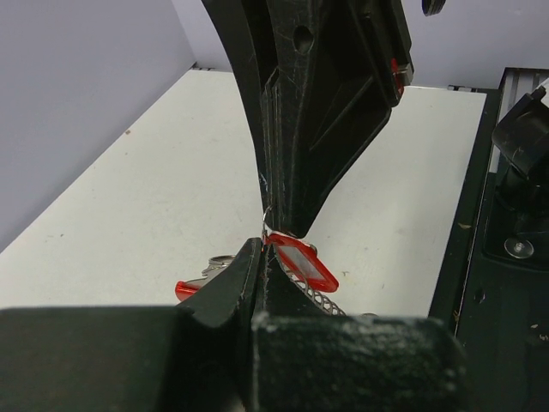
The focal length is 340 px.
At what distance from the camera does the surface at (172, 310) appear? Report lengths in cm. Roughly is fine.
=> 4 centimetres
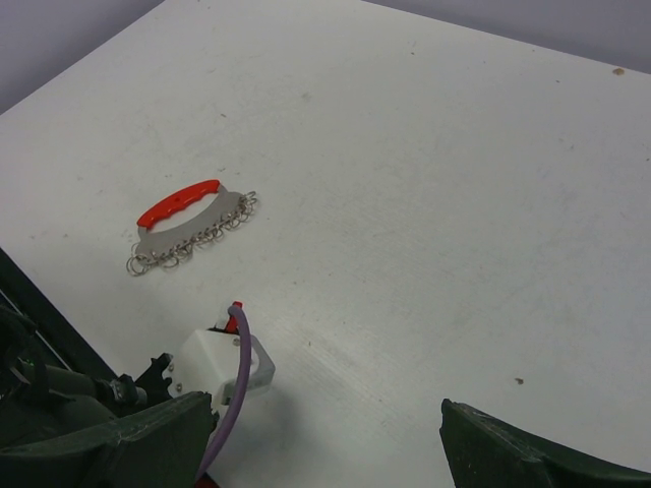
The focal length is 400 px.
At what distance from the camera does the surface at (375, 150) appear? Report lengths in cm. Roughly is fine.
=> 48 centimetres
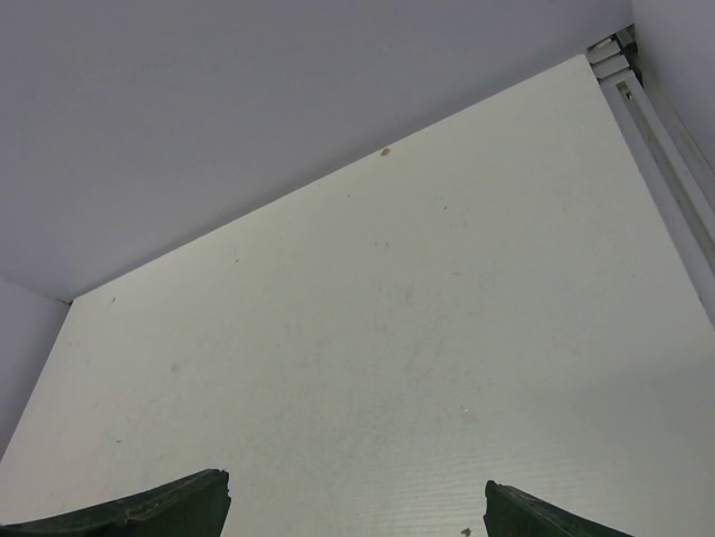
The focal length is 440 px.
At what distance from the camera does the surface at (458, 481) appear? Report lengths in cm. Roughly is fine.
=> 33 centimetres
